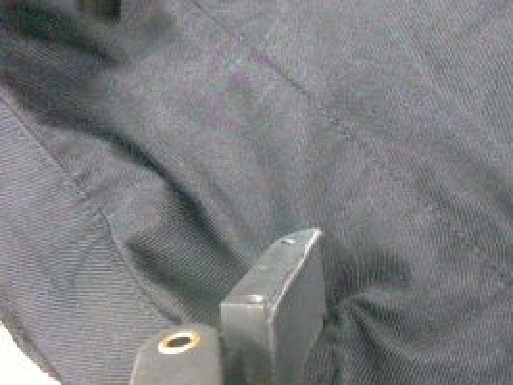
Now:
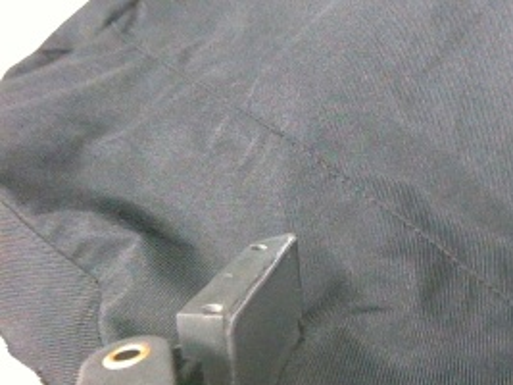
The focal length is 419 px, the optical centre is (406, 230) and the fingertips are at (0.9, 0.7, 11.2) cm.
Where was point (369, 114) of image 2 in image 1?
[396, 75]
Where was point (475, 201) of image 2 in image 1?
[497, 182]
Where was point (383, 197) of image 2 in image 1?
[400, 168]
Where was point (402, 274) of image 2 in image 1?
[414, 256]
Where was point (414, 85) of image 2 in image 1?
[446, 50]
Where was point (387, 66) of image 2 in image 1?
[420, 25]
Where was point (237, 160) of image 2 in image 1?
[246, 106]
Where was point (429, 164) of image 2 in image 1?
[453, 137]
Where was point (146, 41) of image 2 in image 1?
out of view
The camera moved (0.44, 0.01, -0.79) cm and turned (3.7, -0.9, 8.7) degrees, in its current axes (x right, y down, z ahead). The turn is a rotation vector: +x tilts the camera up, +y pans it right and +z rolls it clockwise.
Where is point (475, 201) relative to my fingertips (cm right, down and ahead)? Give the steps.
Match in image 1: (497, 182)
Lens distortion: small
Corrected for the turn = (497, 182) rotated by (-3.7, 0.9, -8.7) degrees = (497, 195)
Parallax in x = 497 - 475 = 22 px
Pixels from centre = 497 - 406 = 91 px
Depth = (focal length * move right - pixels from centre * move ahead) / parallax = (419 * 0.44 - 91 * (-0.79)) / 22 = (184.36 - (-71.89)) / 22 = 256.25 / 22 = 11.6 cm
Right of the camera = (x - centre x) * depth / focal length = (475 - 406) * 11.6 / 419 = 1.9 cm
Down from the camera = (y - centre y) * depth / focal length = (201 - 230) * 11.6 / 419 = -0.8 cm
Offset = (right, down, depth) - fingertips = (1.9, -0.8, 11.6) - (0.9, 0.7, 11.2) = (1.0, -1.5, 0.4) cm
Is that point where the fingertips would close? maybe
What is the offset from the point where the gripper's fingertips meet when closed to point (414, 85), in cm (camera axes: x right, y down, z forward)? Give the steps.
Match in image 1: (446, 50)
Lens distortion: small
Corrected for the turn = (446, 50) rotated by (-3.7, 0.9, -8.7) degrees = (427, 77)
Parallax in x = 427 - 414 = 13 px
Pixels from centre = 427 - 406 = 21 px
Depth = (focal length * move right - pixels from centre * move ahead) / parallax = (419 * 0.44 - 21 * (-0.79)) / 13 = (184.36 - (-16.59)) / 13 = 200.95 / 13 = 15.5 cm
Right of the camera = (x - centre x) * depth / focal length = (414 - 406) * 15.5 / 419 = 0.3 cm
Down from the camera = (y - centre y) * depth / focal length = (85 - 230) * 15.5 / 419 = -5.4 cm
Offset = (right, down, depth) - fingertips = (0.3, -5.4, 15.5) - (0.9, 0.7, 11.2) = (-0.6, -6.1, 4.3) cm
Is that point where the fingertips would close? no
